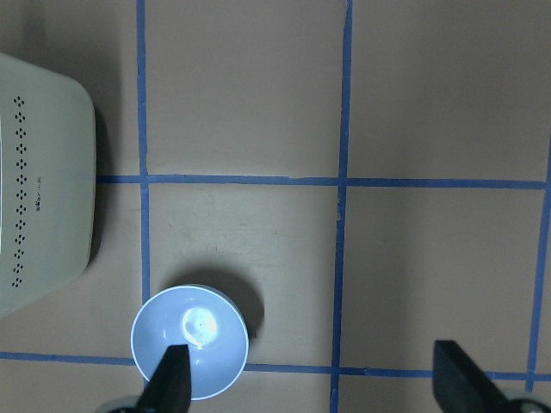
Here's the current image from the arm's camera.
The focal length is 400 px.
Query: How far is the spot at pixel (411, 81) away from the spot at pixel (98, 214), in inches? Round it.
Result: 16
Query: Could you check which is nearer to the camera, the spot at pixel (485, 20) or the spot at pixel (9, 74)?
Result: spot at pixel (9, 74)
Query: Estimate the real-world distance between the spot at pixel (48, 27) and the spot at pixel (504, 368). Use inches. Round it.
Result: 27
Query: what is distance between the spot at pixel (485, 20) and the spot at pixel (9, 74)
Use inches. Round it.
Result: 19
Query: Find the distance between the spot at pixel (48, 27) and the camera. Use inches. Round it.
Result: 18
Query: please estimate depth for the spot at pixel (98, 214)
Use inches. Round it.
Result: 19
Query: I want to know how far the spot at pixel (411, 81) is from the camera. Use inches. Round it.
Result: 18
Query: Is the spot at pixel (504, 368) at less than 39 inches from the camera?
Result: yes
